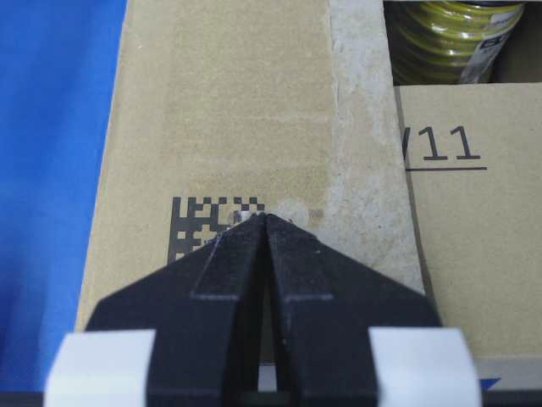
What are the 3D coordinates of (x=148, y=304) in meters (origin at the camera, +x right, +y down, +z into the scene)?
(-0.020, 0.016, 0.095)

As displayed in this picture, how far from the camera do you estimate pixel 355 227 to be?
15.5 centimetres

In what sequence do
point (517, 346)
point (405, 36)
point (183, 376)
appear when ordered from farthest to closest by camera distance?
point (405, 36) > point (517, 346) > point (183, 376)

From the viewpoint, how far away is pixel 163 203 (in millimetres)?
158

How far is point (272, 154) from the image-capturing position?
0.165 m

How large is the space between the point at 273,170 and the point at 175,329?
3.31 inches

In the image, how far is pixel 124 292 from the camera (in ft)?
0.328

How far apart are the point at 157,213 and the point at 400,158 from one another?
0.241 ft

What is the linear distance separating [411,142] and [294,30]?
0.056m

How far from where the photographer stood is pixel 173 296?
99mm

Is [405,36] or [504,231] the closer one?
[504,231]

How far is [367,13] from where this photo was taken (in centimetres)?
19.1

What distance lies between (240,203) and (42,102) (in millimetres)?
214

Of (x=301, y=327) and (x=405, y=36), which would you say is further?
(x=405, y=36)

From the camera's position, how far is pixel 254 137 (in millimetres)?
167

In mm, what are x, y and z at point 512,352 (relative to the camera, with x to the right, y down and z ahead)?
(64, 37, 144)

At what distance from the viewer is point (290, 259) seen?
0.121 m

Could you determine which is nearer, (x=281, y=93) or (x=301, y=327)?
(x=301, y=327)

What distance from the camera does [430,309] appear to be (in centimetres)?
9.2

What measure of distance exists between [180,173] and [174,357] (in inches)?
3.49

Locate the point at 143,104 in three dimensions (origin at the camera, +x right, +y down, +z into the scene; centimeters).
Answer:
(-3.9, -3.4, 17.3)

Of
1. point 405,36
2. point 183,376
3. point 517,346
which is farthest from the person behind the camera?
point 405,36
